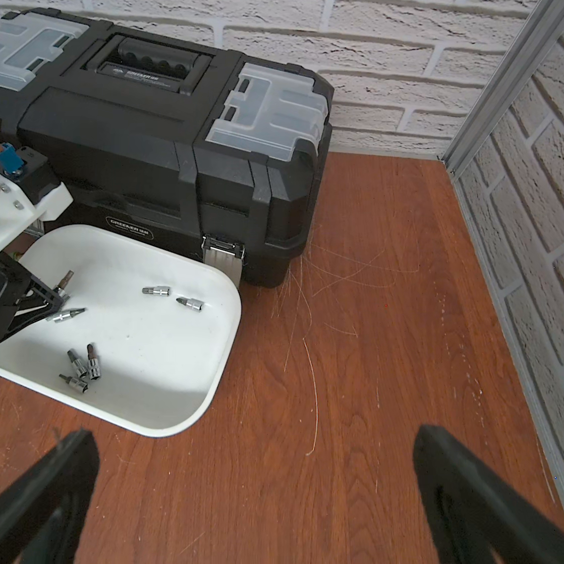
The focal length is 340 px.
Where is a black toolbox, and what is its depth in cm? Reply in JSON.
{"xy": [181, 133], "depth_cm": 31.3}
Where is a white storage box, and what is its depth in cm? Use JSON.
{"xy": [161, 344], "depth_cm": 38.7}
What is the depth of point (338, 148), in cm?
61.6
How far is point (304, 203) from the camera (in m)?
0.31
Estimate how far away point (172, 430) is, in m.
0.29
